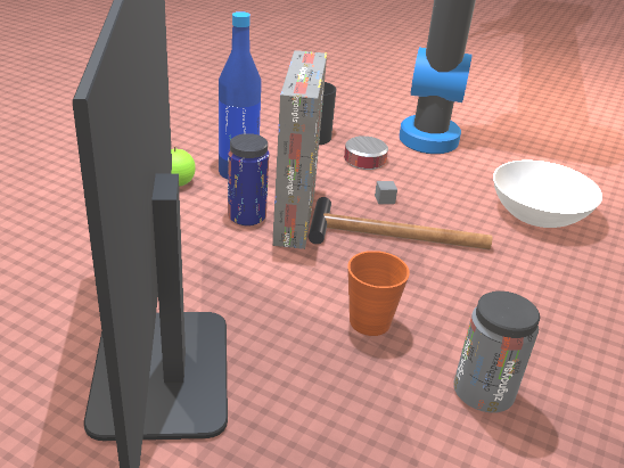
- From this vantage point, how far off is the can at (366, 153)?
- ~1374 millimeters.
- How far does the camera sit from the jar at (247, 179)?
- ~1139 millimeters.
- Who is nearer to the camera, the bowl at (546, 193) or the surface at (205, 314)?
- The surface at (205, 314).
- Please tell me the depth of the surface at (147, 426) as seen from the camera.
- ~814 millimeters.
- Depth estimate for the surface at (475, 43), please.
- ~2060 millimeters.
